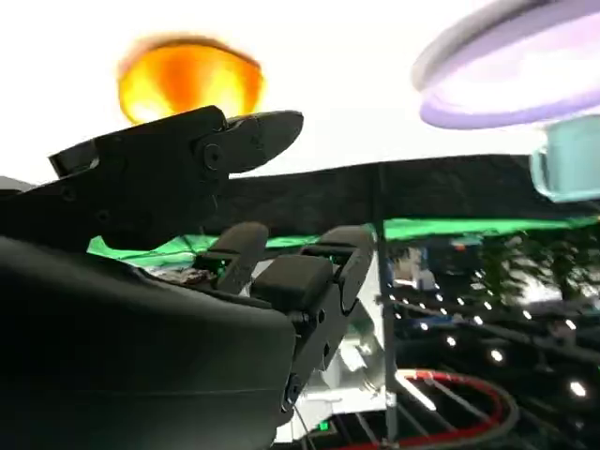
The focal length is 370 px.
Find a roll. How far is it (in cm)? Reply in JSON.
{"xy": [188, 80], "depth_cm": 24.3}
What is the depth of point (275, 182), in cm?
83.4
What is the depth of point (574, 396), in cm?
402.9
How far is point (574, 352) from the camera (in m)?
4.124
